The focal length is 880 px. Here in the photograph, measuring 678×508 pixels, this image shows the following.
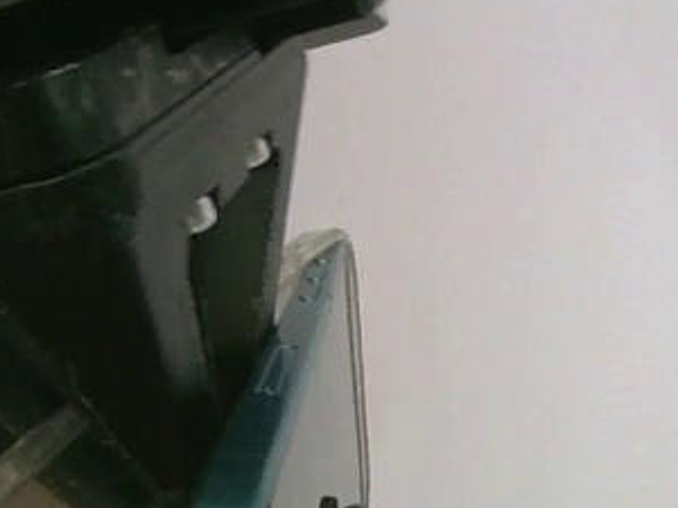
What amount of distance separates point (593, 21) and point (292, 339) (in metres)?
0.41

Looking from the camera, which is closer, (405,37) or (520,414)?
(520,414)

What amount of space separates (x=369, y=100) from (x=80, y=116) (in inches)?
18.91

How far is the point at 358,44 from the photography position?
1.818ft

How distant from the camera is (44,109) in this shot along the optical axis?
0.249 ft

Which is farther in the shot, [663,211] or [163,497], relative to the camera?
[663,211]

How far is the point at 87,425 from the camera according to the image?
0.11 metres

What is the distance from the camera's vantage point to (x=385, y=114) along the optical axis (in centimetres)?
54.3

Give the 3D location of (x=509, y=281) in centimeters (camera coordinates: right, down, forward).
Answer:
(9.4, 1.5, 50.2)

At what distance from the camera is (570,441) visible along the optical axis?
1.580ft

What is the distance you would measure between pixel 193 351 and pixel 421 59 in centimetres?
45.6

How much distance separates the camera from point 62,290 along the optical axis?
0.09m

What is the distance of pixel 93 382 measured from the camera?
99 millimetres

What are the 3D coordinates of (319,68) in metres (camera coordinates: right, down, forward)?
(-0.013, -0.119, 0.567)

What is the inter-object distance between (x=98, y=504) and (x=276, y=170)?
0.174 ft

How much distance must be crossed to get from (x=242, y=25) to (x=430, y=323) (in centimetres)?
42.3

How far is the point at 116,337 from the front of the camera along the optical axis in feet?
0.30

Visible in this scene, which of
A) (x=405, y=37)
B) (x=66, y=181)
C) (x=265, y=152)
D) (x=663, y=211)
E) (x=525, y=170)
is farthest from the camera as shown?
(x=405, y=37)

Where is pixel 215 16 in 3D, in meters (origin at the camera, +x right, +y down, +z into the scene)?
(-0.013, -0.025, 0.091)

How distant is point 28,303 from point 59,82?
2.6 cm

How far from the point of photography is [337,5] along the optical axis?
0.11 metres

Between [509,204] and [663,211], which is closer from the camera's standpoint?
[663,211]

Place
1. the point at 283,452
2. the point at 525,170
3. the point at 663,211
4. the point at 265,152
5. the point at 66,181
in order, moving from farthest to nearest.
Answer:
1. the point at 525,170
2. the point at 663,211
3. the point at 265,152
4. the point at 283,452
5. the point at 66,181
